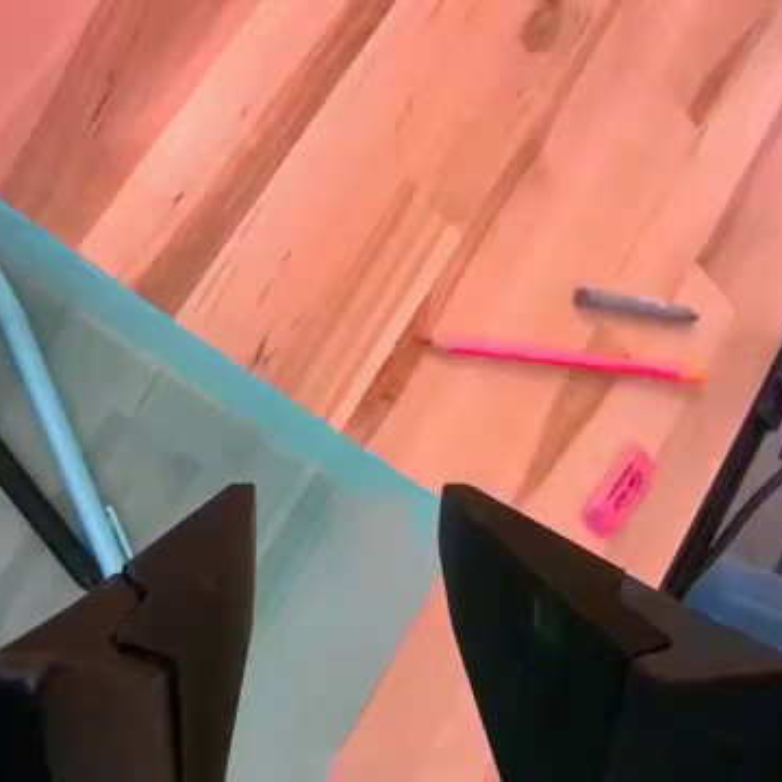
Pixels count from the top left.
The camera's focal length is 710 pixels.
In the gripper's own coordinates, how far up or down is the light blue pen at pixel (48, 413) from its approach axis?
0.037 meters down.
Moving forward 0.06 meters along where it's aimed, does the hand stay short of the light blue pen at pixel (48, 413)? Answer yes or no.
Yes.
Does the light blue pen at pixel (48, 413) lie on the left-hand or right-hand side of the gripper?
Left.
